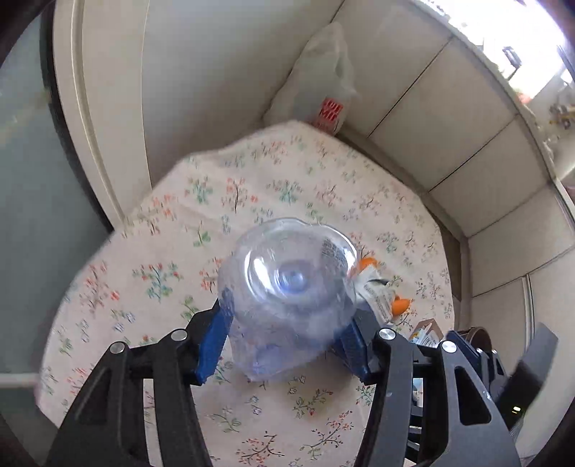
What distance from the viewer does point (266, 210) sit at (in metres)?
0.30

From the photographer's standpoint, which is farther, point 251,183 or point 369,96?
point 369,96

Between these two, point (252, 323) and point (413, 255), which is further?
point (413, 255)

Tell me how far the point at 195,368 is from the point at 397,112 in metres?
0.99

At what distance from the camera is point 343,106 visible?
674 mm

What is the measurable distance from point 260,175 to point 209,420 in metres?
0.33

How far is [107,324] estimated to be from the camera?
0.17 meters

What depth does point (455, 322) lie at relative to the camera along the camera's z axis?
2.415ft

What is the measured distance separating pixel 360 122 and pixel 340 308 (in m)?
0.97

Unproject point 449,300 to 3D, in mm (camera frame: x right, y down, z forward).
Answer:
(372, 140, 377)

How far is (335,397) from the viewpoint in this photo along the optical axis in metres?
0.22

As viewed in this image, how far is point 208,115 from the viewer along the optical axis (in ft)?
1.51

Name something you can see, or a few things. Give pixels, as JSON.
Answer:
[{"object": "crushed clear plastic bottle", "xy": [291, 284]}]

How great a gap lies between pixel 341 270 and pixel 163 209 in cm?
23.7

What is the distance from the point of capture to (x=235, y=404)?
182mm

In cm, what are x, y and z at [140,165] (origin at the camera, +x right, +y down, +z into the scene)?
(-16.7, -8.5, 21.0)

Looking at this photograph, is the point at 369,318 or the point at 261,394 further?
the point at 261,394

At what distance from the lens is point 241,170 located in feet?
1.04
